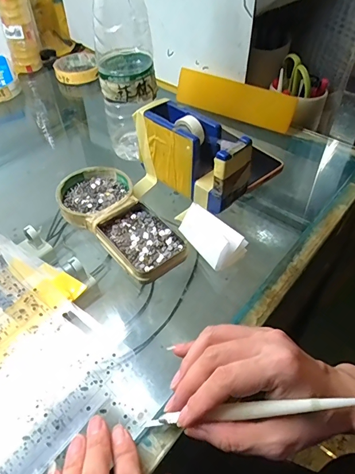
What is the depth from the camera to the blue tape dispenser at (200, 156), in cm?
41.0
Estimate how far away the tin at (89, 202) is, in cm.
41.3
